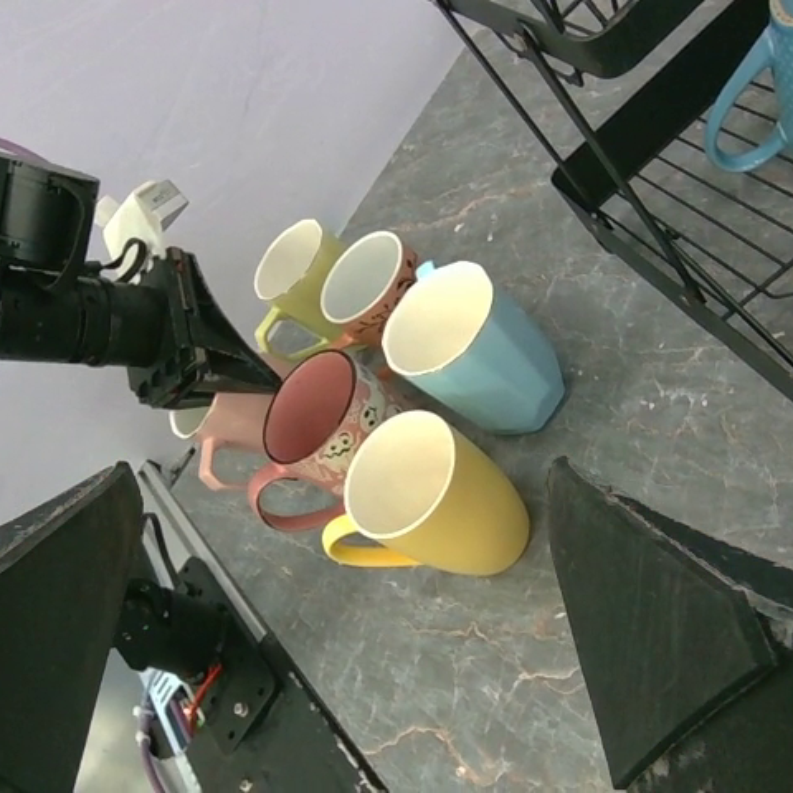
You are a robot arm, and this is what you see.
If you convert top-origin pixel y to y-up coordinates using y' = height - y, which has the larger y', the pink cup at 329,405 or the yellow mug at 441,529? the pink cup
If you traced a finger across the picture starting from its right side, would it hit the pink cup at 329,405 after the light blue cup at 466,346? yes
Pushing the pink cup at 329,405 in a straight line until it touches the light blue cup at 466,346: which way does the pink cup at 329,405 travel in the camera's view, right or left? right
Which direction, left or right, do you sweep the yellow mug to get it closer to the gripper, as the camera sees it? left
Of the gripper's left or right sides in the wrist camera view, which one lacks the yellow mug? left
